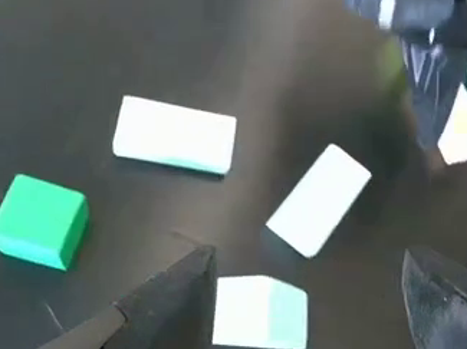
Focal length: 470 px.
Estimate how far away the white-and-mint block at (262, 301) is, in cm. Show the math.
Physical size: about 3.3 cm
Opposite edges: (259, 348), (264, 276)
Size in the image = sqrt((264 - 259)^2 + (348 - 276)^2) = 72 px
Depth = focal length * physical size / size in the image = 470 * 3.3 / 72 = 21.5 cm
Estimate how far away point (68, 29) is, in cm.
26.5
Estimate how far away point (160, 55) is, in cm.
27.5
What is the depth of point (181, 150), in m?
0.251
